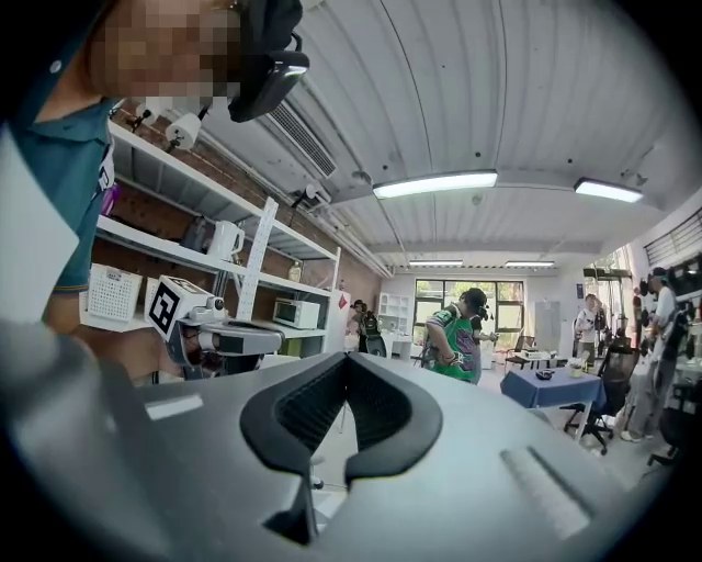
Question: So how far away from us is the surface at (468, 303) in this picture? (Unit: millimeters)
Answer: Roughly 1129 millimeters.

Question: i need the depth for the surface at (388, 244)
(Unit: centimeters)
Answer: Looks like 377.9 centimeters.

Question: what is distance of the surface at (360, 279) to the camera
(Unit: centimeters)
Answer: The camera is 411.3 centimeters from the surface at (360, 279).

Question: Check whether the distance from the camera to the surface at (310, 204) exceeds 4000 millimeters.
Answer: no

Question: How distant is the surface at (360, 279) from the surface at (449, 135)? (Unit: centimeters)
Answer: roughly 336.5 centimeters

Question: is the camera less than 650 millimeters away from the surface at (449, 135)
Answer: no

